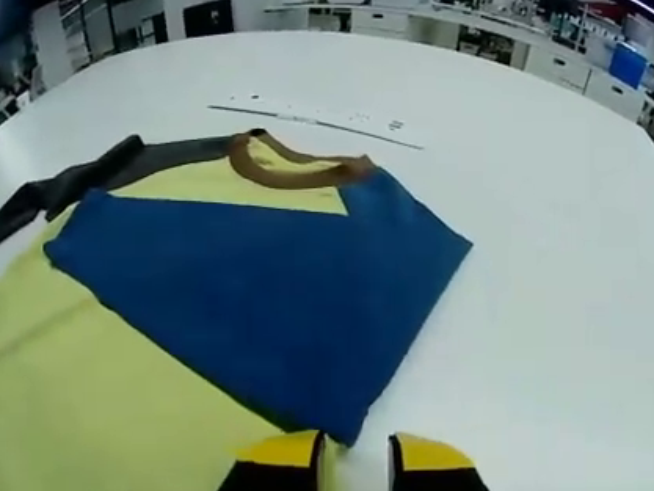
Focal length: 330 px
From the brown collar @ (286, 163) to the garment @ (145, 349) it is 190 millimetres.
From the viewpoint of this photo, the spot at pixel (391, 262) is 200 millimetres away.
The range from the camera to the garment @ (145, 349) is 162 millimetres.
Between the blue sleeve @ (262, 278) and the spot at pixel (156, 79), the one that lies farther from the camera is the spot at pixel (156, 79).
The depth of the brown collar @ (286, 163) is 285 millimetres.
The spot at pixel (516, 490) appears at a camera distance of 104 millimetres.
The spot at pixel (385, 435) is at a depth of 132 millimetres.
From the blue sleeve @ (262, 278) to the spot at pixel (156, 79) it is 676 millimetres.
